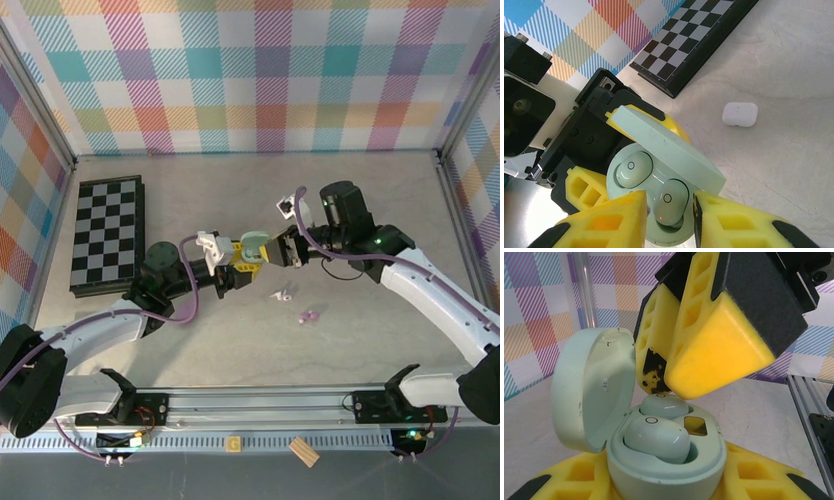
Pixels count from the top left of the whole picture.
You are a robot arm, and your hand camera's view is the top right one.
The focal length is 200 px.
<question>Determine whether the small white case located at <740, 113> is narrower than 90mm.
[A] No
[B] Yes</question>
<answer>B</answer>
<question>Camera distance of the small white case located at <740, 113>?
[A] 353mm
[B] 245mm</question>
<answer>A</answer>
